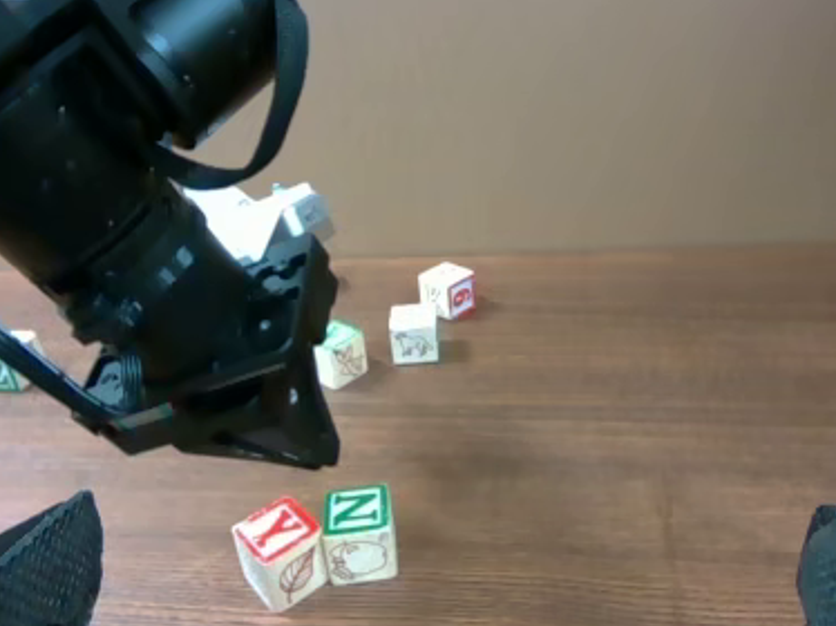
fingertip move to the green-printed cube @ (361, 542): left 4.1 centimetres; down 16.8 centimetres; forward 16.9 centimetres
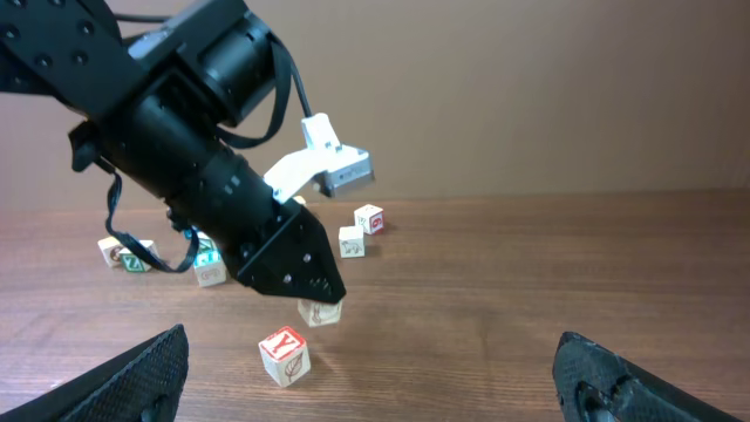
fingertip move to the pale letter cube @ (285, 353): left 7.1 centimetres; down 16.1 centimetres; forward 15.9 centimetres
